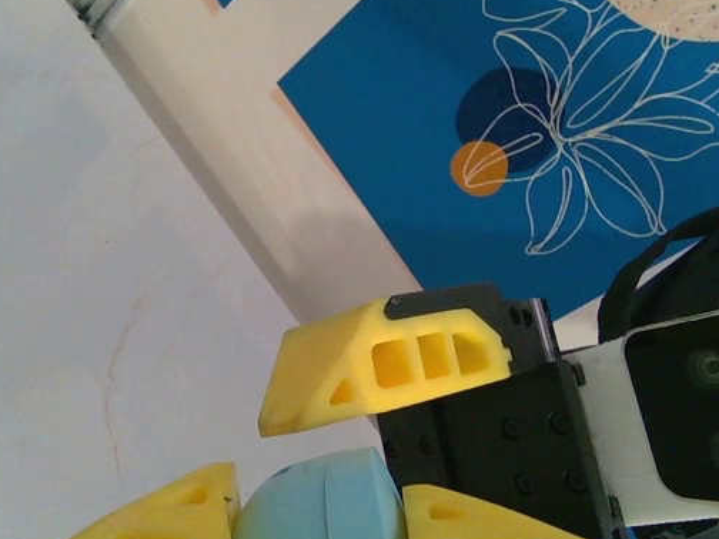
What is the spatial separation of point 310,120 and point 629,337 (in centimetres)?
57.8

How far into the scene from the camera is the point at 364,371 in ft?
0.409

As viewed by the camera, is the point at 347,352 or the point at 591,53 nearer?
the point at 347,352

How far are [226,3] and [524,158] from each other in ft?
1.314

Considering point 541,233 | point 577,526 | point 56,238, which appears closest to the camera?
point 577,526

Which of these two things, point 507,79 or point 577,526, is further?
point 507,79

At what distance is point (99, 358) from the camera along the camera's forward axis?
16.08 inches

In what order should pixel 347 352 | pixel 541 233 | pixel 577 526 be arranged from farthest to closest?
pixel 541 233, pixel 577 526, pixel 347 352

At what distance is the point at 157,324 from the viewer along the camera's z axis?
478 millimetres

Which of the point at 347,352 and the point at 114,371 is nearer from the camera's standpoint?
the point at 347,352

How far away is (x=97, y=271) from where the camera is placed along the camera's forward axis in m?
0.457

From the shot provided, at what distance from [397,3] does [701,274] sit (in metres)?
0.519

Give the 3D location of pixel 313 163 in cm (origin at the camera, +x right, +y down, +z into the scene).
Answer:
(-5.7, -13.0, 69.3)

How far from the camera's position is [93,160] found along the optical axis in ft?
1.751

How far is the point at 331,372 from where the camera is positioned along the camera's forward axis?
0.121 m

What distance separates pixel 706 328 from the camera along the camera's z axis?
0.137m

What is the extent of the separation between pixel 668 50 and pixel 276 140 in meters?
0.425

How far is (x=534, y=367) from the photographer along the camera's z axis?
0.157 meters

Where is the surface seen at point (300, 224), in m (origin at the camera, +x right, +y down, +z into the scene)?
(-0.076, -0.057, 0.715)

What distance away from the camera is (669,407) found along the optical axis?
0.145m

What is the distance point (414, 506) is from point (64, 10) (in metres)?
0.747

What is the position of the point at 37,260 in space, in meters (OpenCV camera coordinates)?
(-0.247, -0.007, 0.415)
